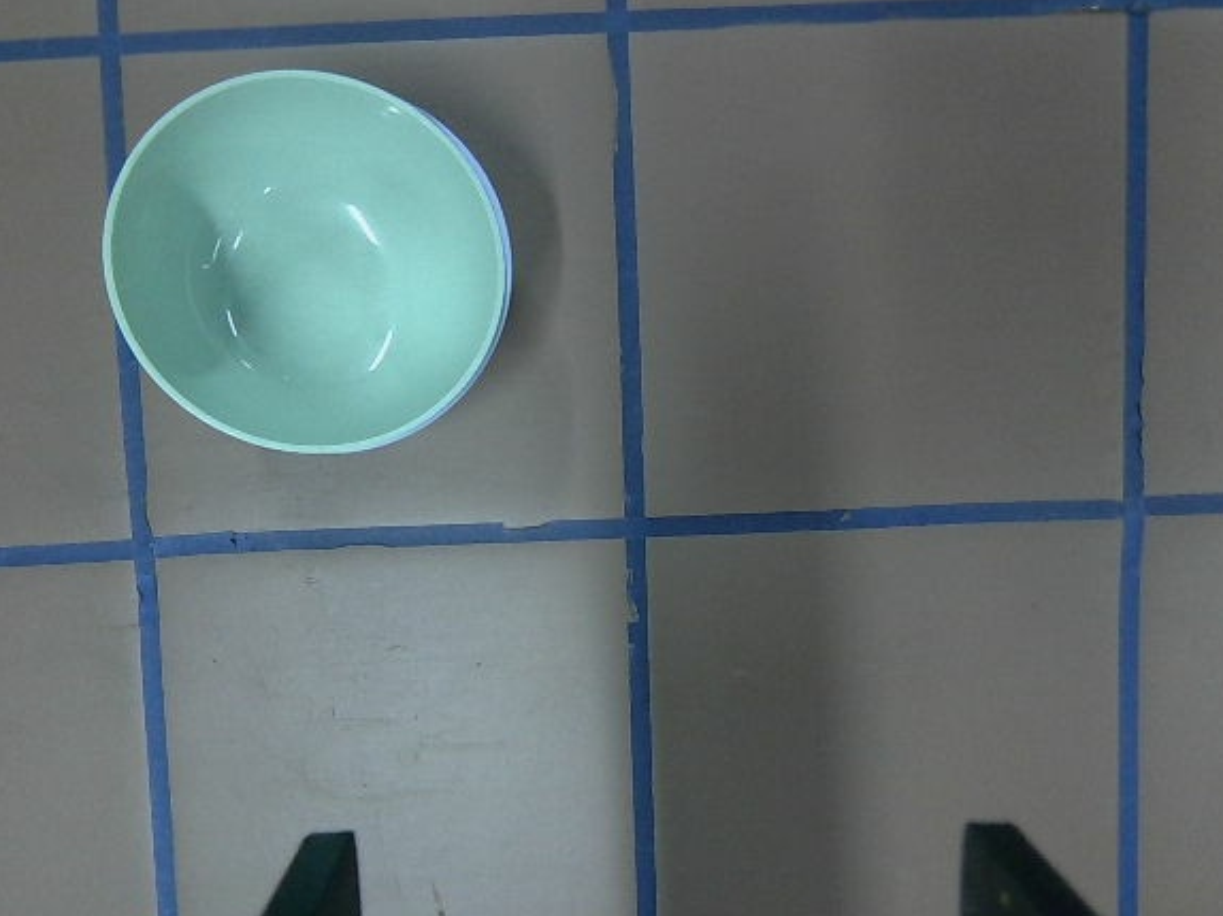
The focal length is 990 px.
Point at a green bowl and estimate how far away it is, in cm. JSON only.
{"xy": [307, 237], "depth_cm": 46.2}
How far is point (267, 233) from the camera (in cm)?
45.6
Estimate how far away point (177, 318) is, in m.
0.423
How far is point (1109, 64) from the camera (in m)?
0.466
